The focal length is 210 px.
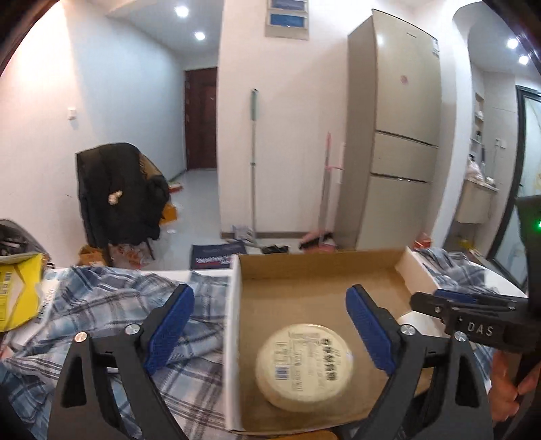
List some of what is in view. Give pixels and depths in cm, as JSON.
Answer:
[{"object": "round tub", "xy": [305, 366], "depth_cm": 11.8}, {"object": "shirt", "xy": [112, 305], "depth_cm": 16.7}, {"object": "box", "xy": [318, 291], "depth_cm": 23.8}]

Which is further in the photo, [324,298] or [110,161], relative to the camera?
[110,161]

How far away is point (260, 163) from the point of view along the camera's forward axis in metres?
1.46

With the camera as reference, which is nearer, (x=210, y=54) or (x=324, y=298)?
(x=324, y=298)

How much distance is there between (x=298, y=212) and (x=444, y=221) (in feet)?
4.19

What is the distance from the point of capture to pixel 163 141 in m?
2.80

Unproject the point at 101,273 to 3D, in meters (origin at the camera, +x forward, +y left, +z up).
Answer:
(0.231, 0.255, -0.068)

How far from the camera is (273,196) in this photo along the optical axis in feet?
5.17

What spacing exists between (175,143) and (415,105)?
3.70 metres

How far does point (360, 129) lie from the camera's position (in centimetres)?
111.0

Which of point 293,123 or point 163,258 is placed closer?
point 293,123

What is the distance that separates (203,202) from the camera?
2.44 m

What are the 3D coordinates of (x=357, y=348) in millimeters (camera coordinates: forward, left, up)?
(170, -87, -120)

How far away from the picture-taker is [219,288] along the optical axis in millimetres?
238

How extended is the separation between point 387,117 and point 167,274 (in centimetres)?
119.7

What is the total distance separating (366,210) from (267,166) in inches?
29.79

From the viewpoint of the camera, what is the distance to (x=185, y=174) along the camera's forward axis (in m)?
3.71

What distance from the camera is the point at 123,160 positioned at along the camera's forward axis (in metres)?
0.95
